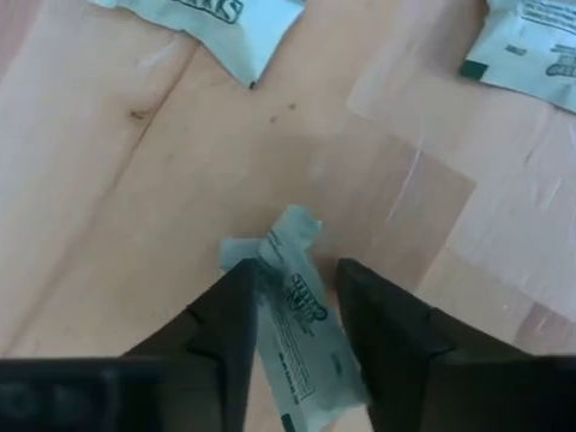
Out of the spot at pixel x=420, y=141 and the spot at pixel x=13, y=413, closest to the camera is the spot at pixel x=13, y=413.
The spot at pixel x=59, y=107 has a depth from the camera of 107 millimetres.
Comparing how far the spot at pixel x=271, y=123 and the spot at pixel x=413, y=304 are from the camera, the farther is the spot at pixel x=271, y=123.
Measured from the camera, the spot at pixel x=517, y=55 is 104 millimetres away.
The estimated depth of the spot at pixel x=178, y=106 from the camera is 108 millimetres.
